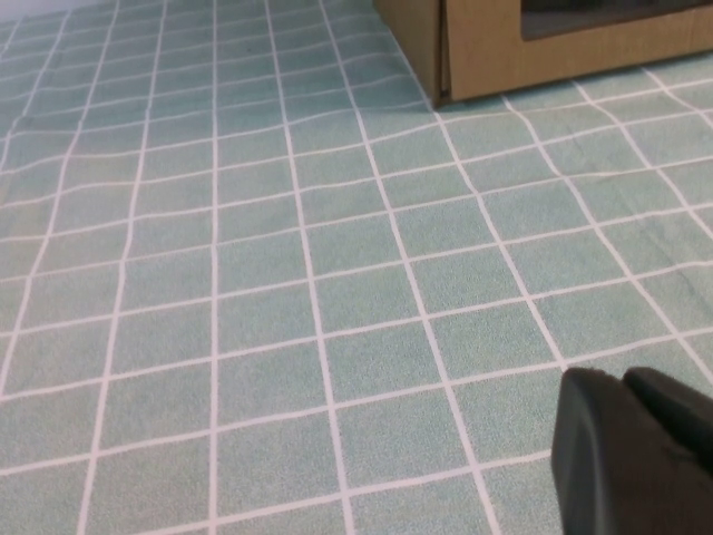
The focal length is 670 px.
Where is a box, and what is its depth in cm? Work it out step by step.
Pixel: (466, 49)
Edge pixels: (404, 52), (693, 52)
Apparent size = 693 − 404 = 289 px
Actual size ≈ 18.7 cm
Distance = focal length × actual size ÷ apparent size = 670 × 18.7 ÷ 289 = 43.4 cm
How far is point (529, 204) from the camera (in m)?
0.353
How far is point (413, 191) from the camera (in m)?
0.374
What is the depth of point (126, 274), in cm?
34.8
